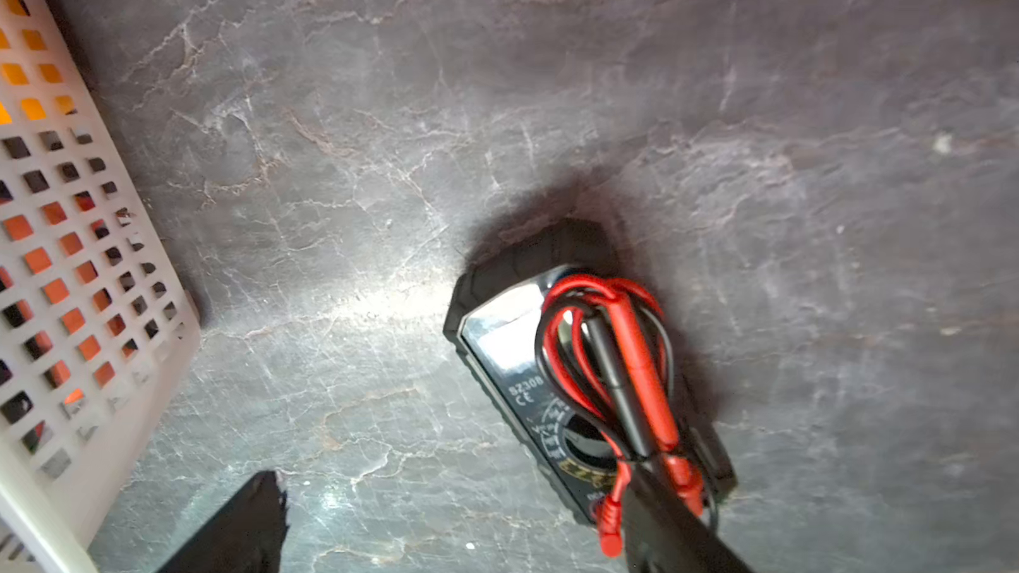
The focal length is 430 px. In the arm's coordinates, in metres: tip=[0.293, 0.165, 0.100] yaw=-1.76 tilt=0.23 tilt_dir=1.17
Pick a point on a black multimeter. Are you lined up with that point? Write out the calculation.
Black multimeter: at (510, 353)
Where the gripper would land: (488, 339)
Gap right in the picture ≈ 0.008 m
Gap up in the picture ≈ -0.004 m
Picture right, in the arm's axes = (cos(yaw), sin(yaw)) = (cos(-1.76), sin(-1.76)) = (-0.188, -0.982)
Picture up, in the arm's axes = (-sin(yaw), cos(yaw)) = (0.982, -0.188)
Move = gap right × picture right + gap up × picture up = 0.008 × (-0.188, -0.982) + (-0.004) × (0.982, -0.188) = (-0.005, -0.007) m
Target = tip + move = (0.293, 0.165) + (-0.005, -0.007) = (0.288, 0.158) m
Distance to move = √((-0.005)² + (-0.007)²) = 0.009 m
Lined up (within 0.02 m)? 0.009 < 0.02, so yes
